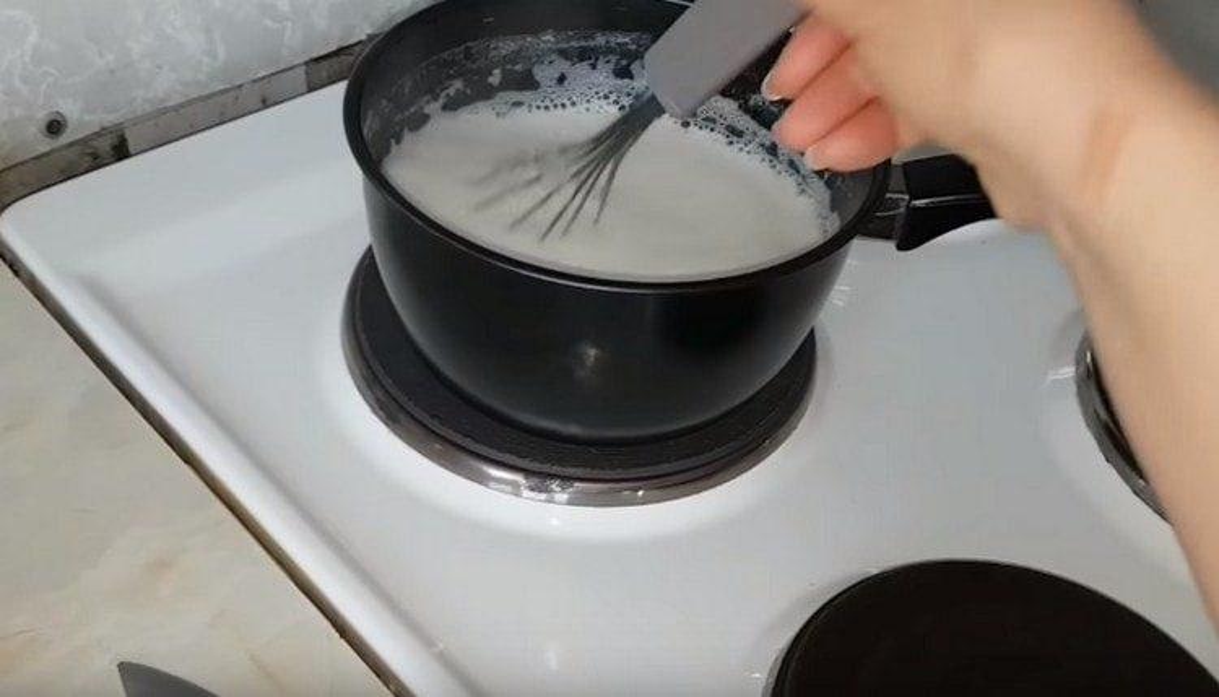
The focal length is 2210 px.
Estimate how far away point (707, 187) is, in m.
0.805
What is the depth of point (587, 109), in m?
0.832
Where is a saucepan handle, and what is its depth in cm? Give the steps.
Pixel: (935, 200)
Endpoints: (894, 218), (979, 181)
Apparent span = √((979 − 894)² + (218 − 181)²) = 93 px
Real span ≈ 3.3 cm
Distance from the camera = focal length × real span / apparent span = 2210 × 3.3 / 93 = 78.4 cm
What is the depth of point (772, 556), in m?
0.742
